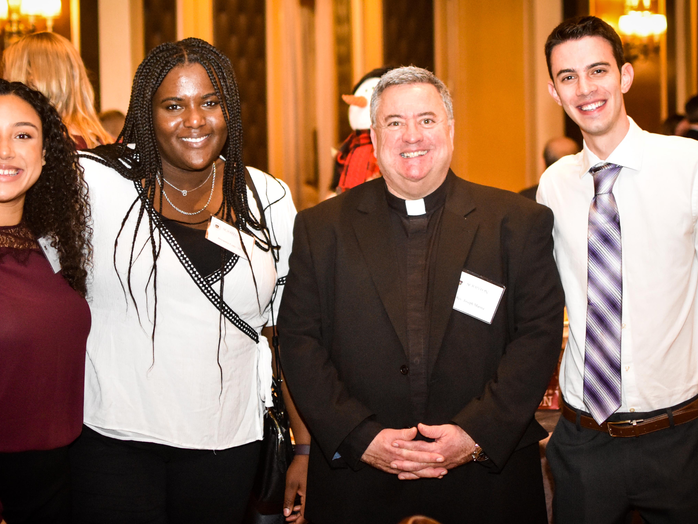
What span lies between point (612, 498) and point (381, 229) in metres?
0.91

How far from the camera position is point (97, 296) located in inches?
75.2

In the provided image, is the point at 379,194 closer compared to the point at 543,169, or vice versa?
the point at 379,194

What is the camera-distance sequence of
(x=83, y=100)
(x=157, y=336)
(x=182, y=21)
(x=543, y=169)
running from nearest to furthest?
1. (x=157, y=336)
2. (x=83, y=100)
3. (x=182, y=21)
4. (x=543, y=169)

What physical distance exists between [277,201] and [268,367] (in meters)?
0.48

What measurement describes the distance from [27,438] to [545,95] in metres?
7.72

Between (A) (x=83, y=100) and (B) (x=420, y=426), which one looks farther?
(A) (x=83, y=100)

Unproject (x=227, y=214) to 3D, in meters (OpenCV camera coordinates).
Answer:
(-0.34, -0.13, 2.05)

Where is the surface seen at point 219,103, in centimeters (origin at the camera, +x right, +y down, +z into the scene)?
(-35, -43, 200)

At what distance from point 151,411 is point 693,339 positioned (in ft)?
4.62

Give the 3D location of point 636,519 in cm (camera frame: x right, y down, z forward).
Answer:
(100, 90, 265)

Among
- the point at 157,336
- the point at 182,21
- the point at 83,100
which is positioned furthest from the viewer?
the point at 182,21

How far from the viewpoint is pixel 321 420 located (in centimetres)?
190

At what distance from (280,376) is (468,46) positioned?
7125 mm

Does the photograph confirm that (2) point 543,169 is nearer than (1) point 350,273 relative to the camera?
No

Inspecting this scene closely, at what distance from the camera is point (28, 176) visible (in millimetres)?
1796

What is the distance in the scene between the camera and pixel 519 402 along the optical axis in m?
1.88

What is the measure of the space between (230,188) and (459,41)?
274 inches

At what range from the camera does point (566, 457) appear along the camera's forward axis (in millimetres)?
2023

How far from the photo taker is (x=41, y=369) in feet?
5.56

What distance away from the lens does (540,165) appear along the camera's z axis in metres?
8.66

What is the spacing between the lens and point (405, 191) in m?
2.02

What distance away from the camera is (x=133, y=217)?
1.90m
